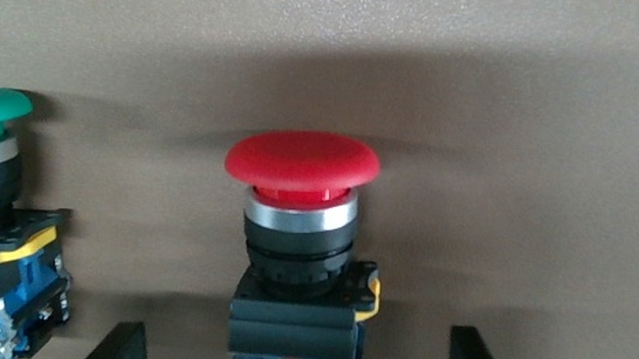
[request] What distance is the red button at pixel (x=300, y=269) from the camera at?
[reply] 5.2 inches.
[request] in gripper frame, up/down to the red button at pixel (x=300, y=269)?
[reply] 1.3 inches up.
